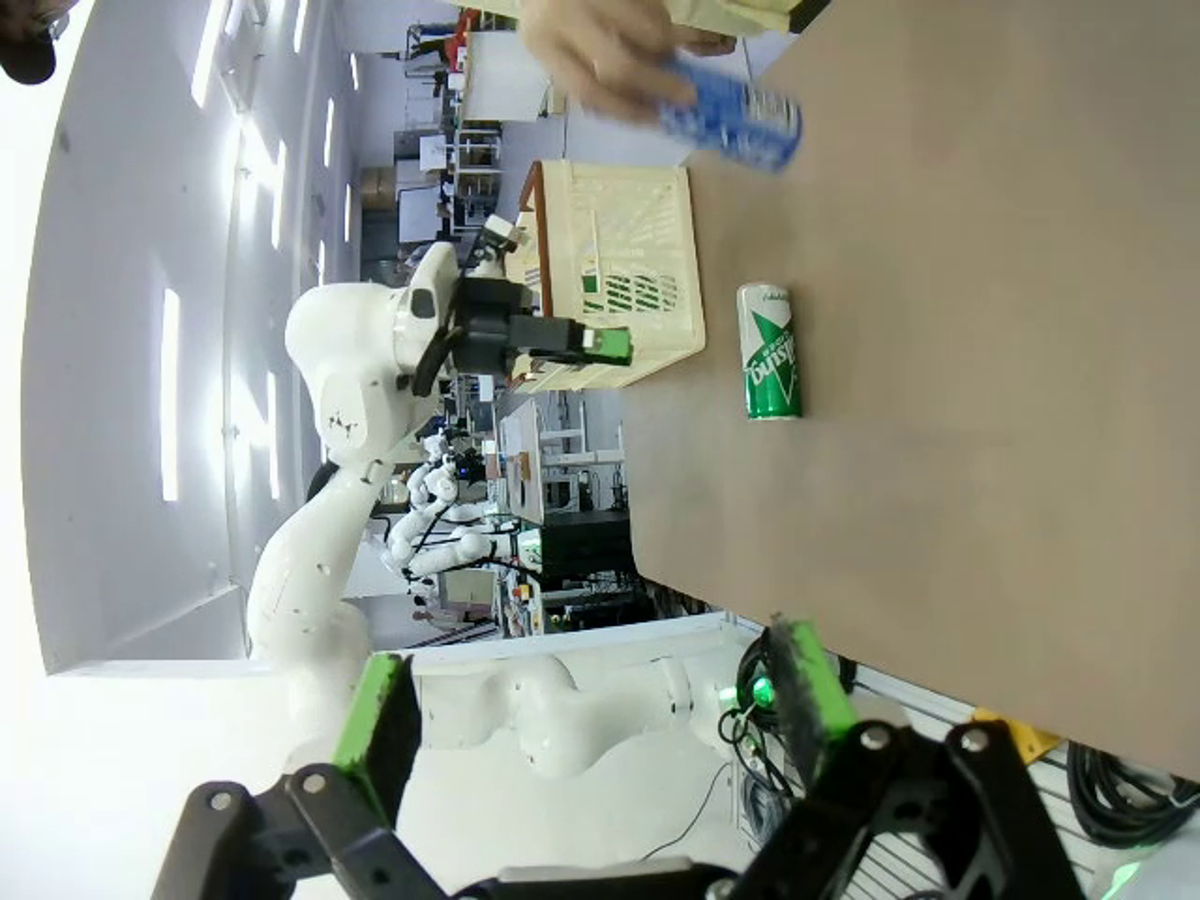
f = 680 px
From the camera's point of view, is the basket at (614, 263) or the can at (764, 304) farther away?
basket
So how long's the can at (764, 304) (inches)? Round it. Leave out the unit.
5
